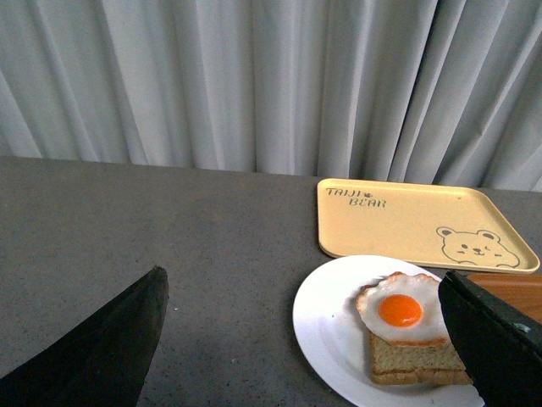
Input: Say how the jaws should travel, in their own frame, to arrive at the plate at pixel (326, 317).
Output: 0.054 meters right, 0.227 meters down and 0.190 meters forward in the gripper frame.
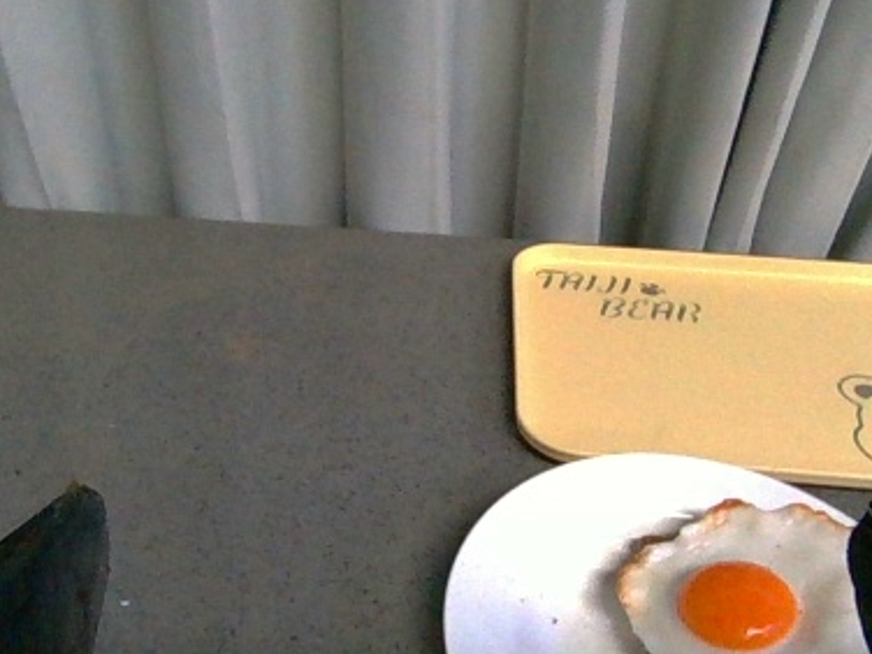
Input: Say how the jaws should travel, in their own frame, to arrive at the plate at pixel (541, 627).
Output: 0.054 meters right, 0.228 meters down and 0.190 meters forward in the gripper frame.
